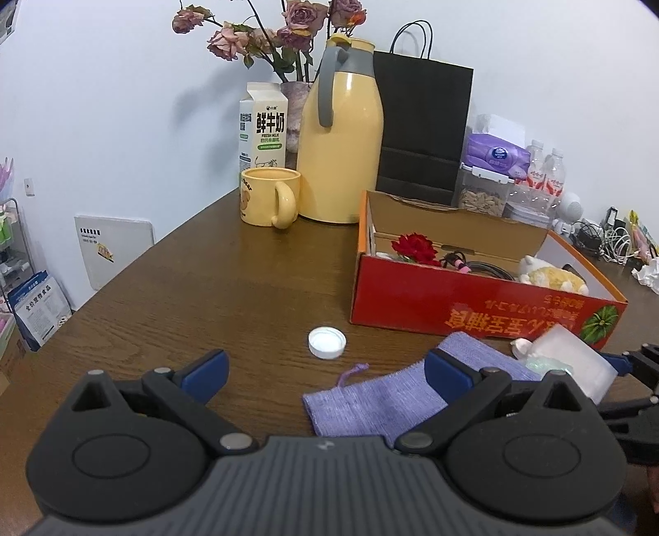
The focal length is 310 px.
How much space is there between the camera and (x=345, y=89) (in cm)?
40.5

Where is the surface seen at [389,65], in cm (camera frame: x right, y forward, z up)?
(12.3, 49.4, 41.1)

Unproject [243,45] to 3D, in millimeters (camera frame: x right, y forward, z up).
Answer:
(-148, 417, 405)

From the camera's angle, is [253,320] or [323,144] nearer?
[253,320]

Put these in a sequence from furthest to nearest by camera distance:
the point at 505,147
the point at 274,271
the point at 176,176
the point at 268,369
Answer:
the point at 176,176
the point at 505,147
the point at 274,271
the point at 268,369

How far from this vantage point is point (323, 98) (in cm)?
38.2

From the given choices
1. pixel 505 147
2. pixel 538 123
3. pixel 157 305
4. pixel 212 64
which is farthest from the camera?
pixel 212 64

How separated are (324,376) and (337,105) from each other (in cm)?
37.8

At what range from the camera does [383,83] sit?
51.4 cm

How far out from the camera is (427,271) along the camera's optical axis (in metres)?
0.239

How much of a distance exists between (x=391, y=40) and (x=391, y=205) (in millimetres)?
440

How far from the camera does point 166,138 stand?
71.7 cm

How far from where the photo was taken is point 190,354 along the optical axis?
0.227m

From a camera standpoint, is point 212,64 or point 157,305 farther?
point 212,64

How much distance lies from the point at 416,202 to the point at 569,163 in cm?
56.2

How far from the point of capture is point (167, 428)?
5.8cm

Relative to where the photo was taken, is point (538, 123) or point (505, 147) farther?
point (538, 123)

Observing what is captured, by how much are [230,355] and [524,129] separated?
72.0cm

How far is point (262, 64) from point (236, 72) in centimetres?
7.0

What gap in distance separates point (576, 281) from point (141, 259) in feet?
1.797

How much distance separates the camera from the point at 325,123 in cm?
41.3

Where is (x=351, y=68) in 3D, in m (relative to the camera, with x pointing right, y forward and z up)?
(0.037, 0.398, 0.320)

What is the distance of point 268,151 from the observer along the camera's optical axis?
0.542 metres
